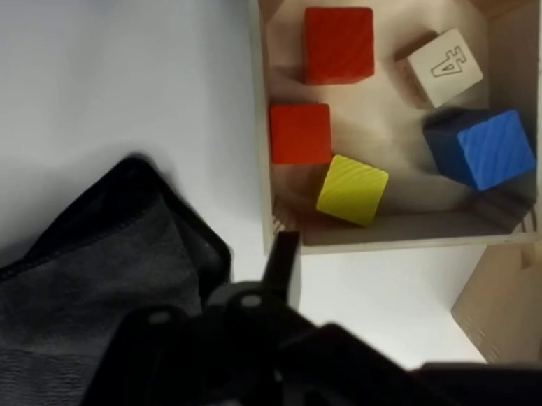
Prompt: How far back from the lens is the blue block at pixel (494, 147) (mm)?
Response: 228

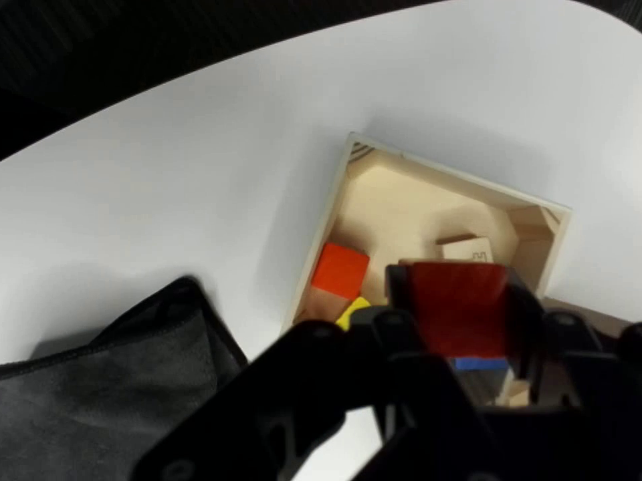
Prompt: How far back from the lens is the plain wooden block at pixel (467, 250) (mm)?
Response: 296

